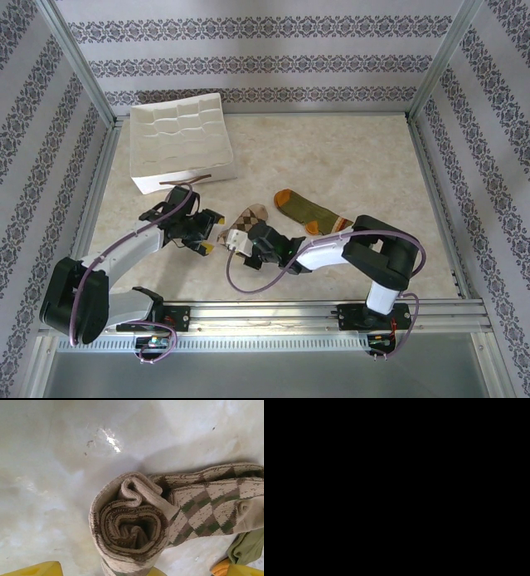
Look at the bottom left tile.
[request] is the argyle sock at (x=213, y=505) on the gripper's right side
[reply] yes
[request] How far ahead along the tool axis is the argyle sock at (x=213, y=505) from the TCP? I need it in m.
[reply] 0.09 meters from the fingertips.
